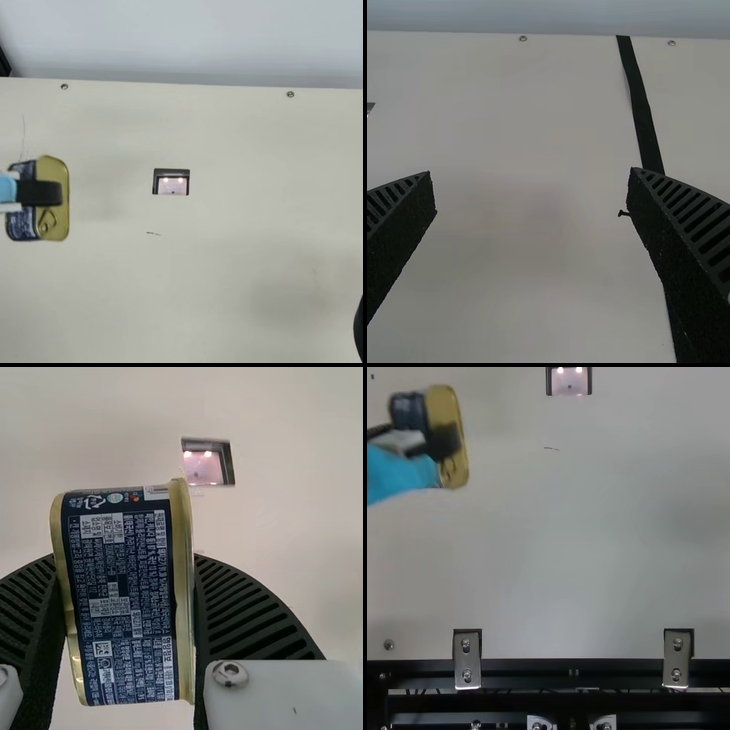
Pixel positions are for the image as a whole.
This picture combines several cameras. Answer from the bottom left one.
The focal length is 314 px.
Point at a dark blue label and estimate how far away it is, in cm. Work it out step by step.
Position in the image: (130, 584)
Edge pixels: (114, 490), (127, 702)
Span in pixels = √((127 - 114)² + (702 - 490)²) = 212 px
Physical span ≈ 8.3 cm
Distance from the camera = focal length × physical span / span in pixels = 314 × 8.3 / 212 = 12.3 cm
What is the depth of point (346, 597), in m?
0.400
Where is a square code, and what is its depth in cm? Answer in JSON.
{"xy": [101, 649], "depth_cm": 11.8}
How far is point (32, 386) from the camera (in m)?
0.270
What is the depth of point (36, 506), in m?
0.263
